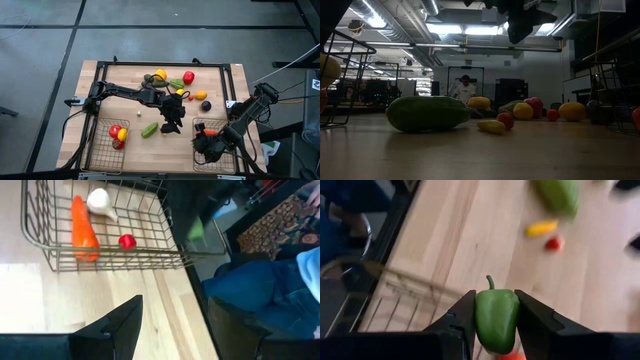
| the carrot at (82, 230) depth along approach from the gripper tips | 176 mm. |
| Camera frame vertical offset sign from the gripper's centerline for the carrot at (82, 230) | Up. |
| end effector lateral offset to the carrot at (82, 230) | Left: 141 mm. |
